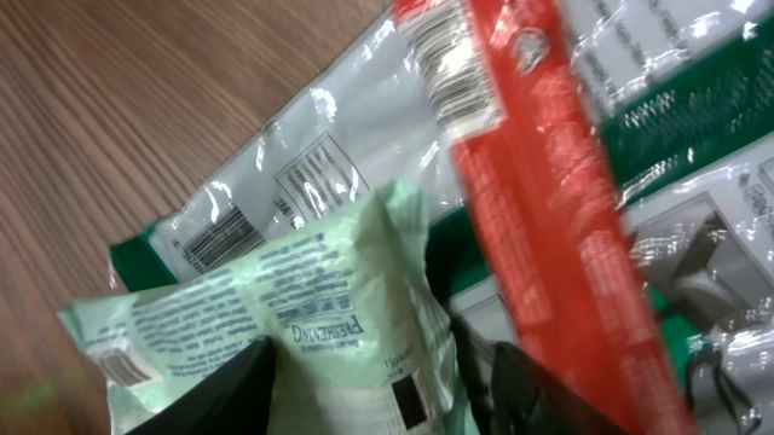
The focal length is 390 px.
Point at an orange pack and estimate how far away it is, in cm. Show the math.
Pixel: (485, 42)
Opposite edges: (481, 237), (615, 193)
Span in the image = √((615 - 481)² + (237 - 193)²) = 141 px
Actual span ≈ 2.8 cm
Distance = focal length · actual span / span in the image = 390 · 2.8 / 141 = 7.7 cm
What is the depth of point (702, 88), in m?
0.078
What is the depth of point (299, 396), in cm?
9.2
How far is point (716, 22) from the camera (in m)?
0.077
